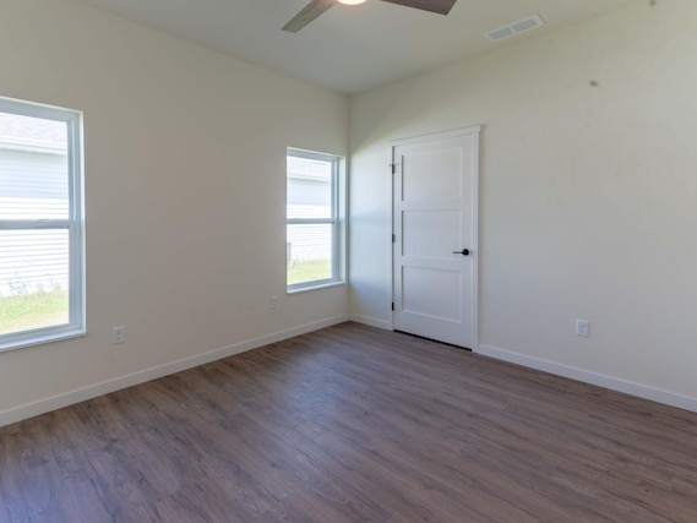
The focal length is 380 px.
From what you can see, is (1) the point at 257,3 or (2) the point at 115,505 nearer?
(2) the point at 115,505

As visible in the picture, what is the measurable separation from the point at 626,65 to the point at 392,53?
1823mm

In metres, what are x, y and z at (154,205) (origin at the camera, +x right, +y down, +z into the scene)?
(-1.57, -0.46, 3.06)

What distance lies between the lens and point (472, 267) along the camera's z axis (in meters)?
3.73

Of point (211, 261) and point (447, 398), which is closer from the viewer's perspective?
point (447, 398)

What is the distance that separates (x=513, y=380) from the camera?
3.13 meters

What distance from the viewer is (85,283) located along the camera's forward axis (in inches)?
108

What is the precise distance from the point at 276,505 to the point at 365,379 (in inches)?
58.5

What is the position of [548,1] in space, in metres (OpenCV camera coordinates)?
(1.40, -1.82, 2.69)

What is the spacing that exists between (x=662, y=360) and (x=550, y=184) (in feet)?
5.03

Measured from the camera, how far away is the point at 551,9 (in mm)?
2783

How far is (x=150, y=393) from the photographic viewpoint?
9.39 ft

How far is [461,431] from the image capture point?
237 centimetres

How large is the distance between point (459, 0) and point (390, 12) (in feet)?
1.61

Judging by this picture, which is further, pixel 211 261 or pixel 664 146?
pixel 211 261

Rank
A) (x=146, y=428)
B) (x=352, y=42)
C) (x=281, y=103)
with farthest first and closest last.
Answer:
1. (x=281, y=103)
2. (x=352, y=42)
3. (x=146, y=428)

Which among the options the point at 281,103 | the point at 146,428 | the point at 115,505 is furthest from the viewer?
the point at 281,103

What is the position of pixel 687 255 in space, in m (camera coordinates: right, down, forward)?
(2.31, -0.04, 2.63)

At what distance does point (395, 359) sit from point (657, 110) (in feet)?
9.08

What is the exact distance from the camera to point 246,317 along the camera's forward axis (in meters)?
3.80

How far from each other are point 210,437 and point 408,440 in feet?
3.92

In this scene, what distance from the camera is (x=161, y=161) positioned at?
307 cm

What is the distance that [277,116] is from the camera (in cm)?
391
